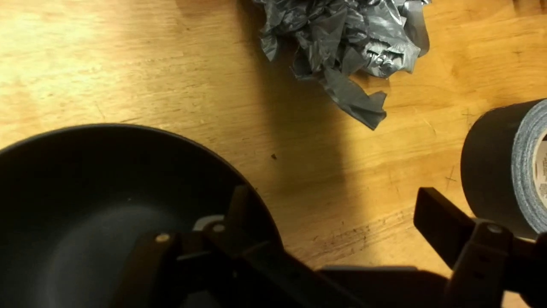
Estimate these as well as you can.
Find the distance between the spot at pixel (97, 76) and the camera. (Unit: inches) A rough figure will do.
8 inches
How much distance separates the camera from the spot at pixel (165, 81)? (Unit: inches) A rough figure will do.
8 inches
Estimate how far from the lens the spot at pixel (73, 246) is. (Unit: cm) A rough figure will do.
19 centimetres
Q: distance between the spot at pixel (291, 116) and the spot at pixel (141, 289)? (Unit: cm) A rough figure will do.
18 centimetres
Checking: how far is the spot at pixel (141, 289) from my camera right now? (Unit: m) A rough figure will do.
0.08 metres
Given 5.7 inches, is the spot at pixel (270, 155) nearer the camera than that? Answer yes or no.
No
